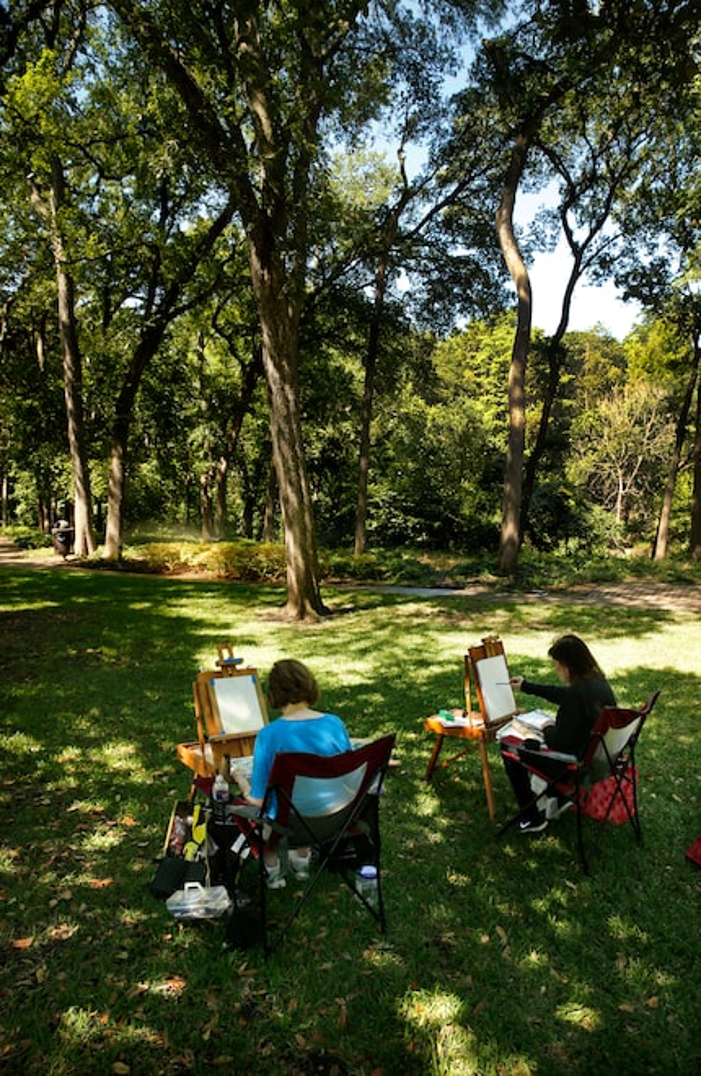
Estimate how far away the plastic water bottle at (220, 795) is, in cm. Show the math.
Edges: (220, 773), (220, 817)
True span ~ 25.0 cm
Span in the image = 817 - 773 = 44 px
Focal length ~ 660 px
Distance from the camera = focal length * true span / span in the image = 660 * 25.0 / 44 = 375.0 cm
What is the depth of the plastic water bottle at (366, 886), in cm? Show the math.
Edges: (369, 864), (370, 907)
True span ~ 24.7 cm
Span in the image = sqrt((370 - 369)**2 + (907 - 864)**2) = 43 px
Distance from the camera = focal length * true span / span in the image = 660 * 24.7 / 43 = 379.1 cm
